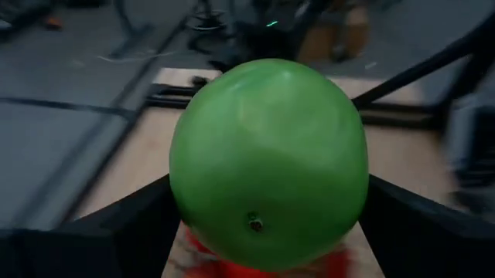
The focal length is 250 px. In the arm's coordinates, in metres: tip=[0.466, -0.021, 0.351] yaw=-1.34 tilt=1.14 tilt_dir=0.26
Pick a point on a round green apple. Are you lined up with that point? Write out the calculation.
Round green apple: at (268, 158)
Where the gripper would land if it went straight down: (272, 184)
Error right in the image ≈ -0.002 m
Error up in the image ≈ -0.018 m (measured in the arm's xy plane; from this camera angle, the point appears above the landing spot)
Image right, in the arm's axes = (cos(yaw), sin(yaw)) = (cos(-1.34), sin(-1.34)) = (0.229, -0.973)
Image up, in the arm's axes = (-sin(yaw), cos(yaw)) = (0.973, 0.229)
Move = error right × image right + error up × image up = -0.002 × (0.229, -0.973) + (-0.018) × (0.973, 0.229) = (-0.018, -0.002) m
Goal = tip + move = (0.466, -0.021) + (-0.018, -0.002) = (0.448, -0.023) m
Distance to move = √((-0.018)² + (-0.002)²) = 0.018 m
Lined up (within 0.02 m)? 0.018 < 0.02, so yes
